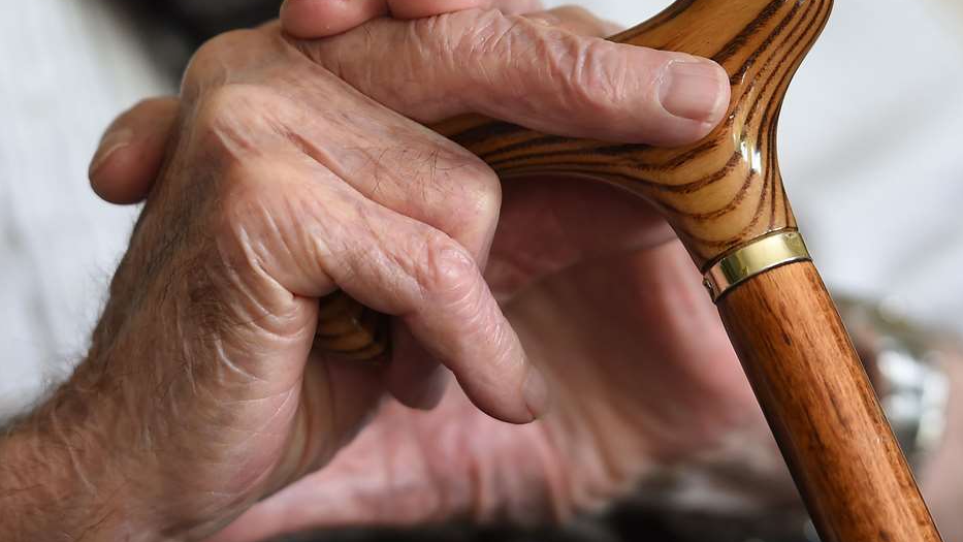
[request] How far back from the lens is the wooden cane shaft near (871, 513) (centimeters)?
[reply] About 35 cm.
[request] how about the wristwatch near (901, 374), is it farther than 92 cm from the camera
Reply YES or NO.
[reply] NO.
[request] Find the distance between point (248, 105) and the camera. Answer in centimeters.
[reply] About 37 cm.
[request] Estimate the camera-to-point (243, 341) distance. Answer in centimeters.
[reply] About 36 cm.
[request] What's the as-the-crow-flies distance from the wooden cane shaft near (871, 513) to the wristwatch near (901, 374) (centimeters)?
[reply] About 20 cm.
